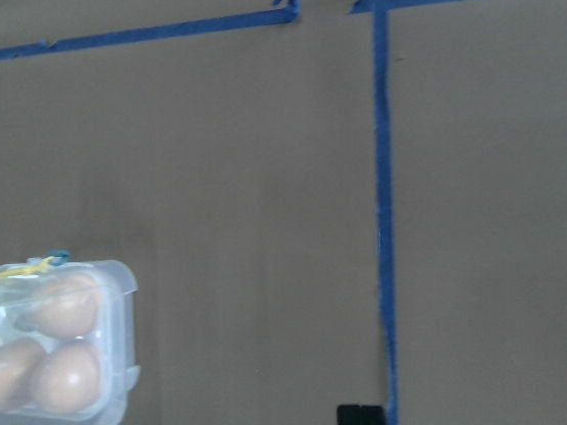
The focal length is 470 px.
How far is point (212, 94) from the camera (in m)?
0.331
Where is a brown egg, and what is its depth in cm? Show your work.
Pixel: (66, 384)
Edge pixels: (32, 378), (100, 378)
Apparent size = 100 - 32 = 68 px
True size ≈ 4.3 cm
Distance = focal length × true size / apparent size = 470 × 4.3 / 68 = 29.7 cm
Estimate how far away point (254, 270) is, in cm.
31.5
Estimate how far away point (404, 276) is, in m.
0.287
